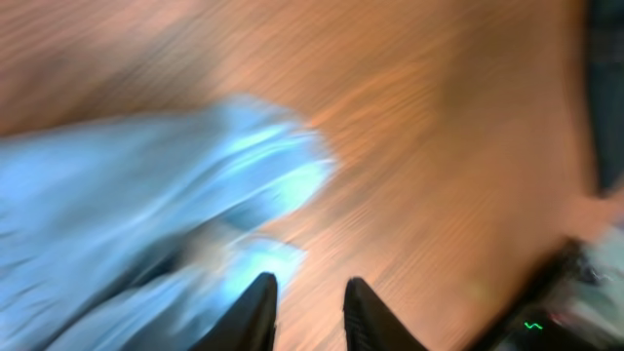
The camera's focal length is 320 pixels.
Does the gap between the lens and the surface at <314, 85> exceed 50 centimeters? nope
